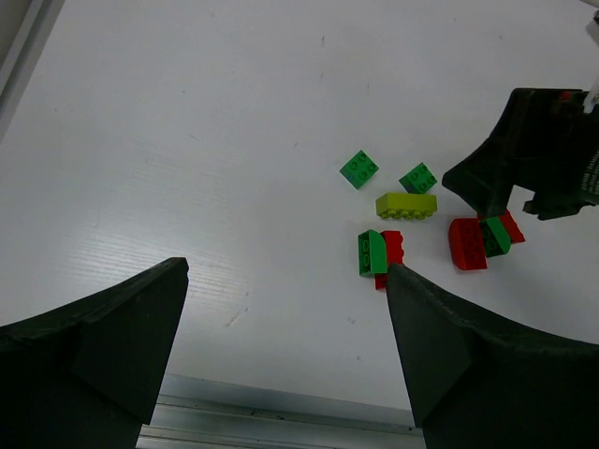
If the picture were gradually cropped from its left side, which of the metal rail at pixel <281, 412> or the red brick at pixel <466, 245> would survive longer?
the red brick
In a pixel editor, which arrow, right or left, would you hold to drag a marker placed on the metal rail at pixel <281, 412> over to the red brick at pixel <466, 245>?
right
